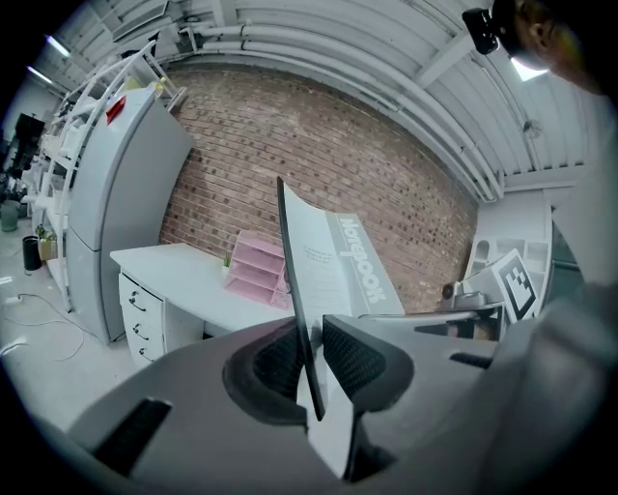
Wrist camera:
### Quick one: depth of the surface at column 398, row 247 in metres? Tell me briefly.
1.175 m, roughly.

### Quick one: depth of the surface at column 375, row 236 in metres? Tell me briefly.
1.125 m, roughly.

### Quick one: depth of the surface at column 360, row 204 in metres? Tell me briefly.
1.081 m, roughly.

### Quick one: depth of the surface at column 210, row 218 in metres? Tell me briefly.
0.905 m, roughly.

